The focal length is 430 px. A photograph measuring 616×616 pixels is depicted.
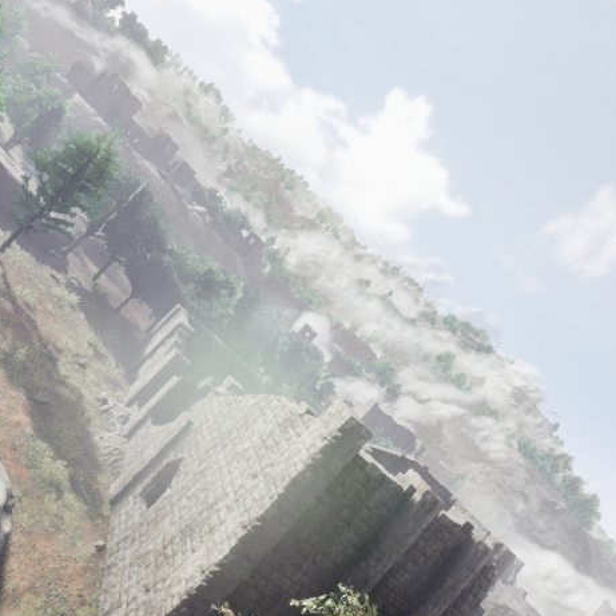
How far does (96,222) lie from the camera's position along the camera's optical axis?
45360 mm

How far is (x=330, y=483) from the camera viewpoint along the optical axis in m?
15.8

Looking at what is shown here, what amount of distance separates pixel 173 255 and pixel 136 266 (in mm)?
4879

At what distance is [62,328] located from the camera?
3151 cm

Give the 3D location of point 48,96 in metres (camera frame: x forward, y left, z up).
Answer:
(47.15, 29.67, 24.16)

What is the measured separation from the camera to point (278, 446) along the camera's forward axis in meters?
16.9

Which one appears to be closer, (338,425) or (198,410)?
(338,425)

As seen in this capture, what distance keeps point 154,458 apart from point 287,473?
11.1 meters

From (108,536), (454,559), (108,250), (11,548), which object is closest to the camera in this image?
(11,548)

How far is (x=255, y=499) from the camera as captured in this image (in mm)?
15354

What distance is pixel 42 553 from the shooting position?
670 inches

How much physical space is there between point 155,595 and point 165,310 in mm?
35355

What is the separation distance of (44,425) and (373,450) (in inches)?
754

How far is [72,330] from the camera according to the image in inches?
1280

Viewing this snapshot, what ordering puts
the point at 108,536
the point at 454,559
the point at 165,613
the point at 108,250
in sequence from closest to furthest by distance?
the point at 165,613 → the point at 454,559 → the point at 108,536 → the point at 108,250

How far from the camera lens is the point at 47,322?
3000 centimetres

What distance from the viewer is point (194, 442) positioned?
21.7 metres

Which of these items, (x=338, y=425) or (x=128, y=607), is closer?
(x=338, y=425)

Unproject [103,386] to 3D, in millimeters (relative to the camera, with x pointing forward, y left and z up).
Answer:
(31209, 14941, -5686)

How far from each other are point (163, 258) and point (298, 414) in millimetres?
35167

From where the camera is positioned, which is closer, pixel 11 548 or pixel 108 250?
pixel 11 548

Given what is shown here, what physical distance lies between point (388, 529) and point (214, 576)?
6593mm

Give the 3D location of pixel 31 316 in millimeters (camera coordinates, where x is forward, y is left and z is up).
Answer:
(28608, 18727, -496)
